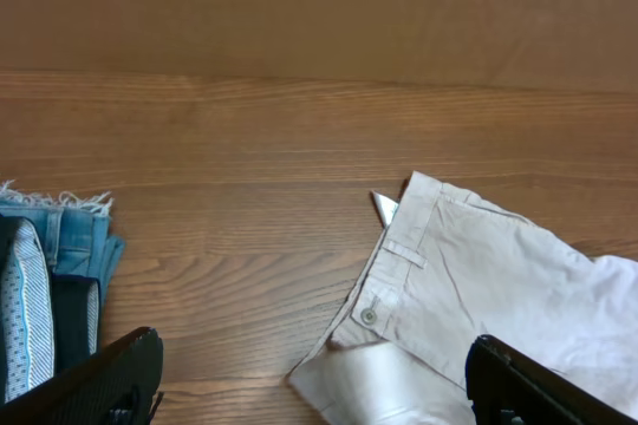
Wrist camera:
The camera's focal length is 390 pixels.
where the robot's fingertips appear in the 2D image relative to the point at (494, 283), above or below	below
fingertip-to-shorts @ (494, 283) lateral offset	0.209 m right
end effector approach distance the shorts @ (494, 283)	0.301 m
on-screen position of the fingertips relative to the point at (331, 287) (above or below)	below
